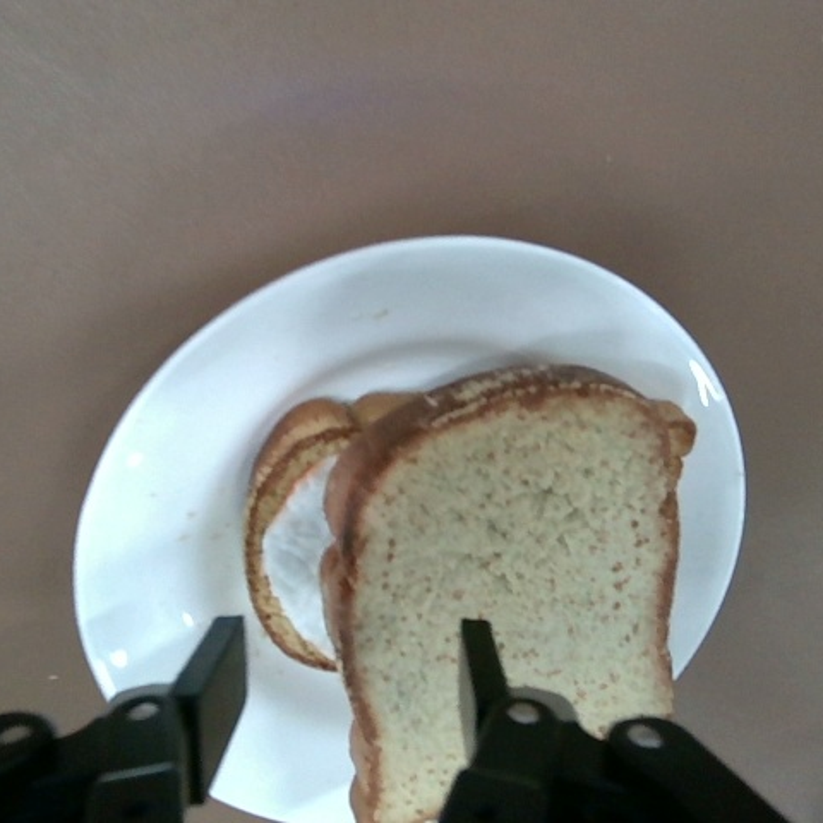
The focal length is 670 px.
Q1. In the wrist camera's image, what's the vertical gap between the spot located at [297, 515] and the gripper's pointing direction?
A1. 2.5 cm up

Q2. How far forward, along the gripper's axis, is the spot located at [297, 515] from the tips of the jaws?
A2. 3.9 cm

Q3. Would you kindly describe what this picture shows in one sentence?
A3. Slices of bread, with something white partly visible between them, sit on a white plate on a brown surface, with two black gripper jaws at the bottom edge.

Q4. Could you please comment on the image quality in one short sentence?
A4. The image is slightly soft and grainy, but the main objects are clear.

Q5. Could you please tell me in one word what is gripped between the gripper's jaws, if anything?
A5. Nothing

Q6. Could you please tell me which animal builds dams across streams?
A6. The beaver

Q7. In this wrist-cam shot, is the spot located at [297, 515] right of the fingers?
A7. no

